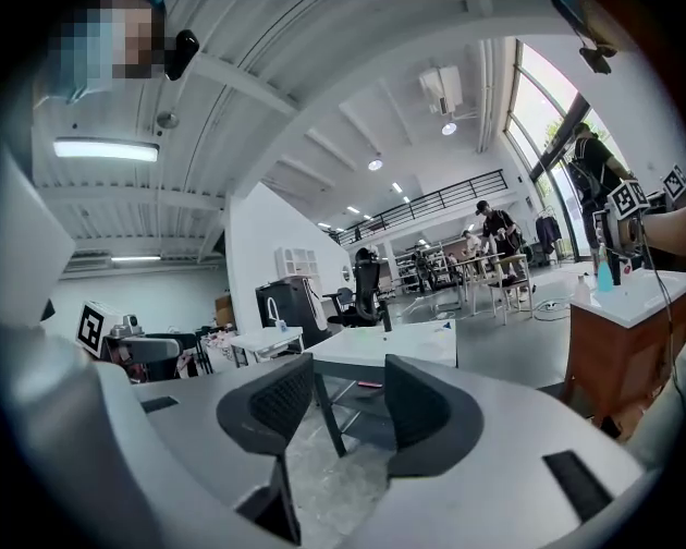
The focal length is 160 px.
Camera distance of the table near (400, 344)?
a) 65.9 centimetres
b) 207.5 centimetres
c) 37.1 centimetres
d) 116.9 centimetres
a
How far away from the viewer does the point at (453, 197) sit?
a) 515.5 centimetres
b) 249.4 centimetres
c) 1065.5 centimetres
a
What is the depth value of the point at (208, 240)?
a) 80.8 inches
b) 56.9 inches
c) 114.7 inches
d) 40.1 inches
c
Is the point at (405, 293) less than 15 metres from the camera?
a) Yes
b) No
a
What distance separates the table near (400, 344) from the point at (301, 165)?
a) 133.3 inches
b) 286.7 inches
b
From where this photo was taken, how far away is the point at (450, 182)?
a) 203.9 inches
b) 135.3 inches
a
